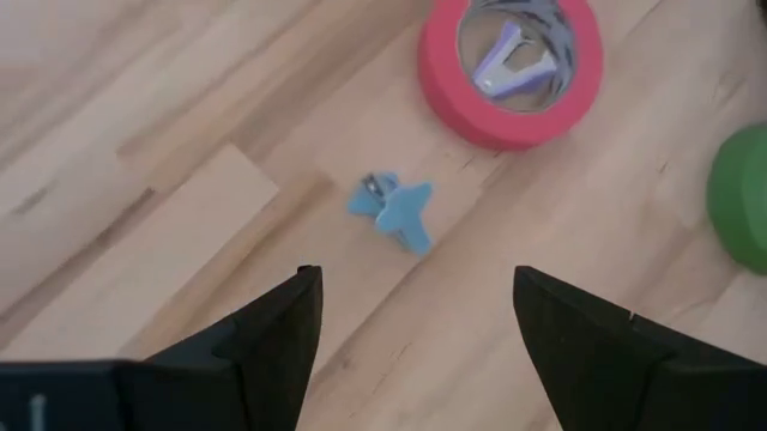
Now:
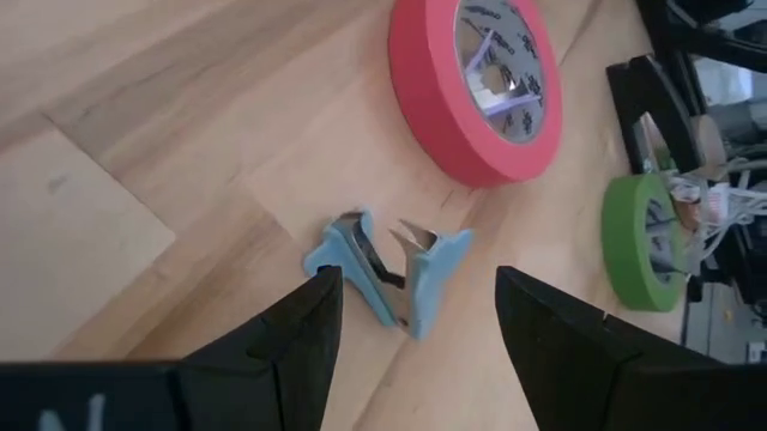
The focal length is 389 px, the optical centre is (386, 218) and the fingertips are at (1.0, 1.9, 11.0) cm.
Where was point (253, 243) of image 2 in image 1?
[321, 191]
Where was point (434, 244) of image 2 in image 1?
[392, 192]
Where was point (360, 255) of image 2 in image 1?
[377, 201]
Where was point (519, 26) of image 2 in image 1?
[549, 4]
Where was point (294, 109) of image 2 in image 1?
[347, 114]
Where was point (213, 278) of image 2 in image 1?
[298, 211]
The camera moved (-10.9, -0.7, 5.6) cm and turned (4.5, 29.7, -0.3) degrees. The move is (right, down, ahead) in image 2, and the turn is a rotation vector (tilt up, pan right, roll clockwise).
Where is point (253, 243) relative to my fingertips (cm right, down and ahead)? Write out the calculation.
Match in image 1: (321, 191)
Lens distortion: small
Without the rotation = (321, 191) rotated by (-4.5, -29.7, 0.3) degrees = (70, 218)
Shift in x = 70 - 253 = -183 px
Pixels from centre = 70 - 386 = -316 px
Depth = (focal length * move right - pixels from centre * move ahead) / shift = (389 * (-10.9) - (-316) * 5.6) / (-183) = (-4240.1 - (-1769.6)) / (-183) = -2470.5 / (-183) = 13.5 cm
Right of the camera = (x - centre x) * depth / focal length = (253 - 386) * 13.5 / 389 = -4.6 cm
Down from the camera = (y - centre y) * depth / focal length = (243 - 218) * 13.5 / 389 = 0.9 cm
Offset = (right, down, depth) - fingertips = (-4.6, 0.9, 13.5) - (1.0, 1.9, 11.0) = (-5.6, -1.0, 2.5) cm
Between the fingers? no
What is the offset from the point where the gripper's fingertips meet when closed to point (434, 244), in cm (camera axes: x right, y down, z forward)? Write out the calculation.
Match in image 1: (392, 192)
Lens distortion: small
Without the rotation = (392, 192) rotated by (-4.5, -29.7, 0.3) degrees = (172, 221)
Shift in x = 172 - 434 = -262 px
Pixels from centre = 172 - 386 = -214 px
Depth = (focal length * move right - pixels from centre * move ahead) / shift = (389 * (-10.9) - (-214) * 5.6) / (-262) = (-4240.1 - (-1198.4)) / (-262) = -3041.7 / (-262) = 11.6 cm
Right of the camera = (x - centre x) * depth / focal length = (434 - 386) * 11.6 / 389 = 1.4 cm
Down from the camera = (y - centre y) * depth / focal length = (244 - 218) * 11.6 / 389 = 0.8 cm
Offset = (right, down, depth) - fingertips = (1.4, 0.8, 11.6) - (1.0, 1.9, 11.0) = (0.4, -1.1, 0.6) cm
Between the fingers? maybe
